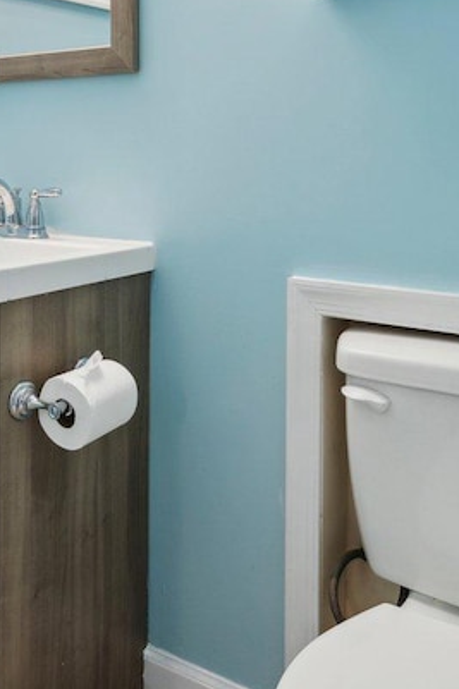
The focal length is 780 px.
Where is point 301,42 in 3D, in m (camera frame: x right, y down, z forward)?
(0.13, -0.55, 1.35)

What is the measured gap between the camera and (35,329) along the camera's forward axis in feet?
4.22

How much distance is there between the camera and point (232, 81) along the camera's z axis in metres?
1.43

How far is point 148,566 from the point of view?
5.68ft

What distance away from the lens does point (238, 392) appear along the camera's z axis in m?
1.55

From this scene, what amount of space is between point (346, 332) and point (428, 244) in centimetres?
20

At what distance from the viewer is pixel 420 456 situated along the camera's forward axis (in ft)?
4.21

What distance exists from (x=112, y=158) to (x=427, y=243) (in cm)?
68

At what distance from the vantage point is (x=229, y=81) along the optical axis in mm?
1429

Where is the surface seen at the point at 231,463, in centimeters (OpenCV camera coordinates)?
(0, 22, 159)

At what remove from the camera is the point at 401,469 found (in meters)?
1.30

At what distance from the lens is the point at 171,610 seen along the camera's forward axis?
1.73m

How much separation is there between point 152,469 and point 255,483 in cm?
24

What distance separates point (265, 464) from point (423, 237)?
528 mm

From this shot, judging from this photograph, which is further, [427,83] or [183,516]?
[183,516]

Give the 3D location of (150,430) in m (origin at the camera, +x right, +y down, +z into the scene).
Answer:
(-0.17, 0.16, 1.67)

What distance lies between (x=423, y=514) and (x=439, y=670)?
230 millimetres

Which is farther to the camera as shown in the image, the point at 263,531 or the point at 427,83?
the point at 263,531

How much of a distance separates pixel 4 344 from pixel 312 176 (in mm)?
614

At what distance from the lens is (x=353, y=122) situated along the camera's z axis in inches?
52.6

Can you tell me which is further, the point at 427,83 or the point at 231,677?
the point at 231,677
